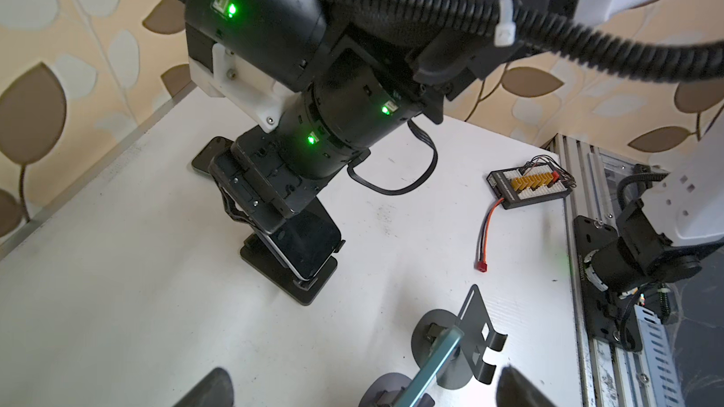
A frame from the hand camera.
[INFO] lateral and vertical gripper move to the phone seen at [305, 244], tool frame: left 65 millimeters, down 84 millimeters
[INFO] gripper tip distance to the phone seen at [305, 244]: 235 millimeters
